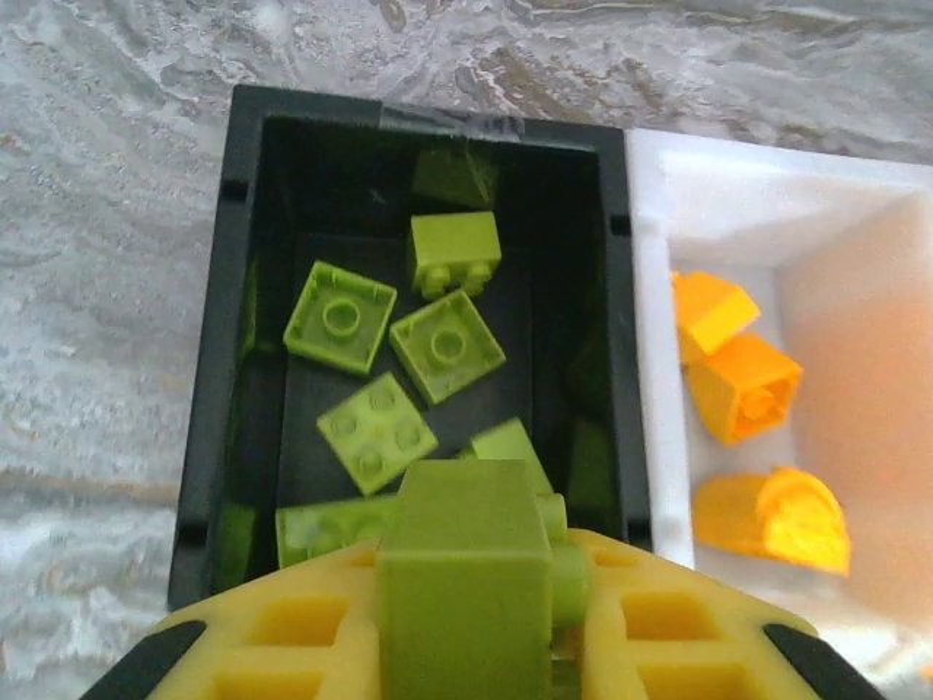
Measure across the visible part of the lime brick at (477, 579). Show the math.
True size ~ 2.5 cm
Endpoints: (376, 579), (588, 579)
Apparent size = 588 - 376 = 212 px
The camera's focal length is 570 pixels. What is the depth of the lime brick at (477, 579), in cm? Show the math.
Distance = focal length * true size / apparent size = 570 * 2.5 / 212 = 6.7 cm
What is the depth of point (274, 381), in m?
0.196
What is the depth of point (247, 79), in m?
0.249
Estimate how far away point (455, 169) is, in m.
0.188
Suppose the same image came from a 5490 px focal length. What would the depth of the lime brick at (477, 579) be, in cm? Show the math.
Distance = focal length * true size / apparent size = 5490 * 2.5 / 212 = 64.7 cm
